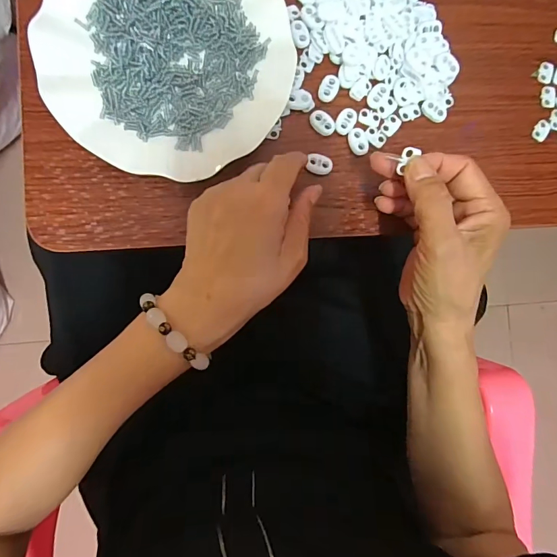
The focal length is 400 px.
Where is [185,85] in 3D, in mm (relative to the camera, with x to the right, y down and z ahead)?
(-72, -150, 306)

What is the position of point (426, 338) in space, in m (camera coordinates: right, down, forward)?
(0.106, 0.043, 0.289)

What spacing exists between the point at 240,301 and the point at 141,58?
20.4 centimetres

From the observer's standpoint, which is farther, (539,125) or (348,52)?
(539,125)

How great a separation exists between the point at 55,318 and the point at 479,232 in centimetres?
44.2

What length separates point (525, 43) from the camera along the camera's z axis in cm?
36.0

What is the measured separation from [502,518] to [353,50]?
39.9cm

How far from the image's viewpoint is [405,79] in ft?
1.09

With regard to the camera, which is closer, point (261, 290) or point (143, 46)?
point (261, 290)

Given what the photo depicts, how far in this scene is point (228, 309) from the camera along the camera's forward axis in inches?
9.75

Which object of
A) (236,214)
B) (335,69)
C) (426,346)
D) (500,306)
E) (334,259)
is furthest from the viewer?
(500,306)

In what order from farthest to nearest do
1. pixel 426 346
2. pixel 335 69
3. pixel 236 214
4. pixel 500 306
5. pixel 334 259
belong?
pixel 500 306 → pixel 334 259 → pixel 335 69 → pixel 426 346 → pixel 236 214

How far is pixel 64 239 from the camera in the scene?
0.30 metres

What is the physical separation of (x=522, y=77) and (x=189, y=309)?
1.169ft

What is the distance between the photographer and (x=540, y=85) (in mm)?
357

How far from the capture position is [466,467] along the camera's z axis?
0.32 m

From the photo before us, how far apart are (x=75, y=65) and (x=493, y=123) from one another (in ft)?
1.13

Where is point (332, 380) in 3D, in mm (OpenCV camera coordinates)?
(57, 108, 427)

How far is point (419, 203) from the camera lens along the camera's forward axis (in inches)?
10.05

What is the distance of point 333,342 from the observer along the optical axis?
43.9 centimetres

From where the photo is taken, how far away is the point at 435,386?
1.011 ft

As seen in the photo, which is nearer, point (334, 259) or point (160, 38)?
point (160, 38)

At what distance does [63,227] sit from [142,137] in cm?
9.2
